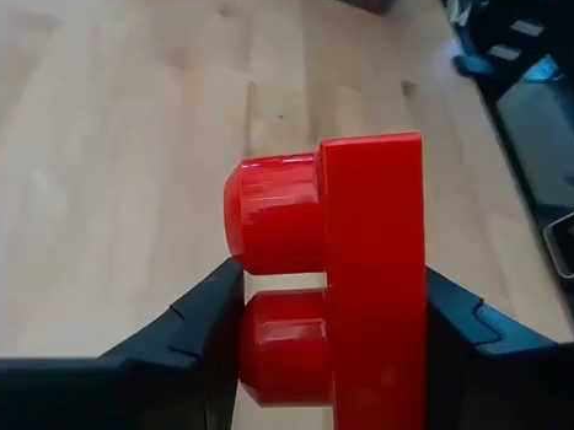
The camera sees the short red brick at a depth of 7 cm.
